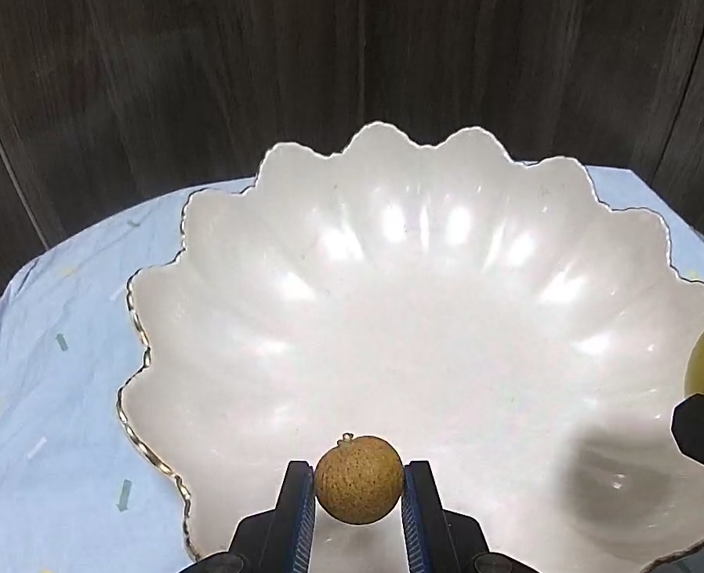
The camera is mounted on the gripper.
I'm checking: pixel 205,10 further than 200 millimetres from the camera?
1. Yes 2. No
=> 1. Yes
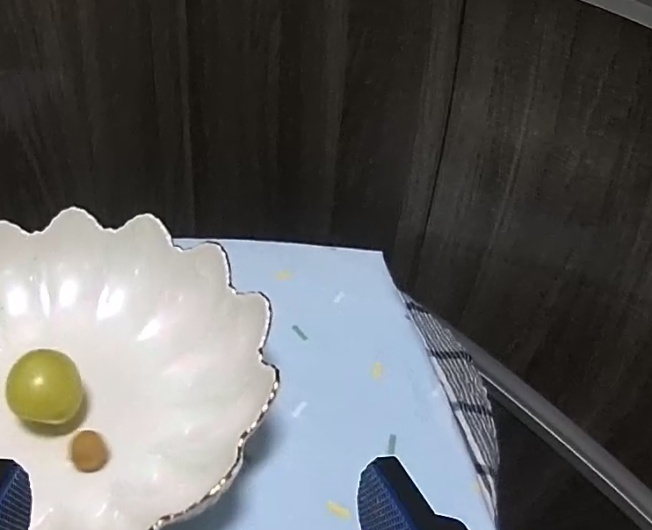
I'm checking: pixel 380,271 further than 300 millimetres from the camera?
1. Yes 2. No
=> 1. Yes
